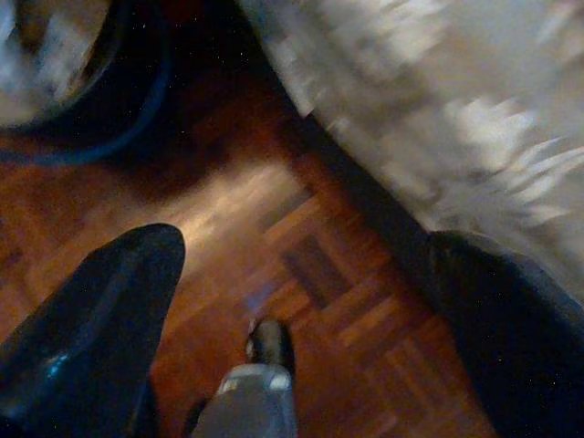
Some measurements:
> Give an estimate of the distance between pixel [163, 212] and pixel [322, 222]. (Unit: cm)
28.1 cm or so.
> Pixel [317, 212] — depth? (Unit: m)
Around 0.670 m.
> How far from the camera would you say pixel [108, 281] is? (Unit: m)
Roughly 0.065 m.
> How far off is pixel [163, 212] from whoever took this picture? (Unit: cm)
I'd say 64.5 cm.
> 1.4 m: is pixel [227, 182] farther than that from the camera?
no
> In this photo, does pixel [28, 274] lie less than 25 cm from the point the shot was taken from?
no
